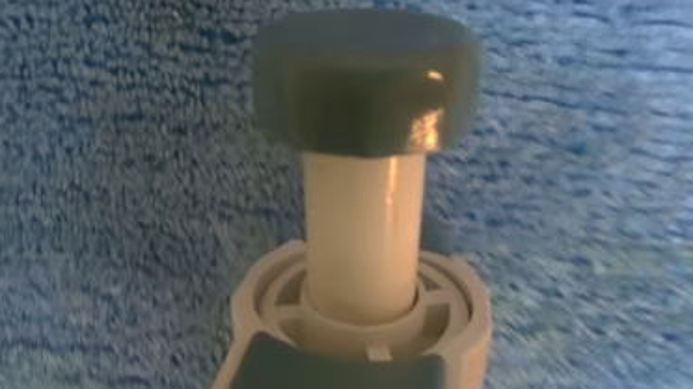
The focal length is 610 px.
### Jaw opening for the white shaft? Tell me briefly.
Something like 1.4 centimeters.

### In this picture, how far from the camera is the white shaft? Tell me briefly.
7.3 centimeters.

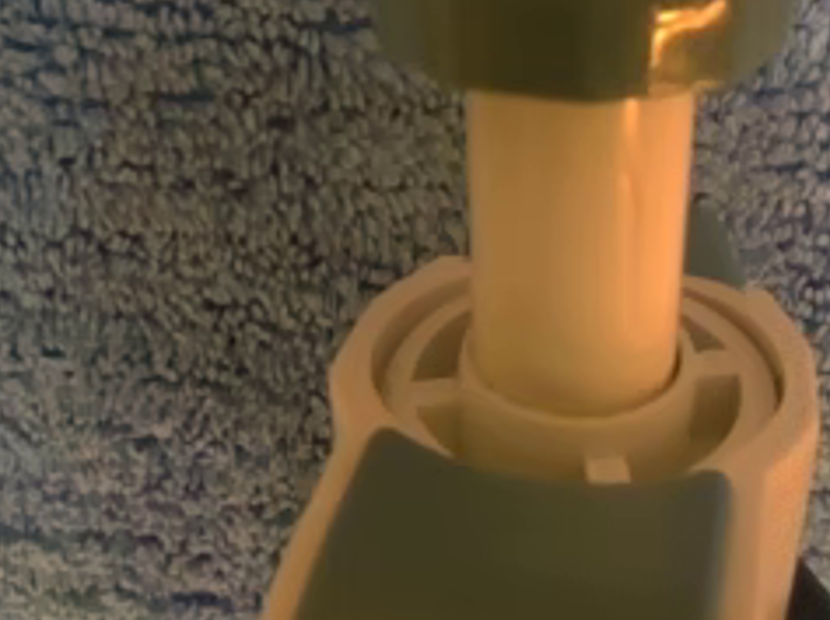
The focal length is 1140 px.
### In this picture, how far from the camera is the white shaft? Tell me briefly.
7.0 centimeters.

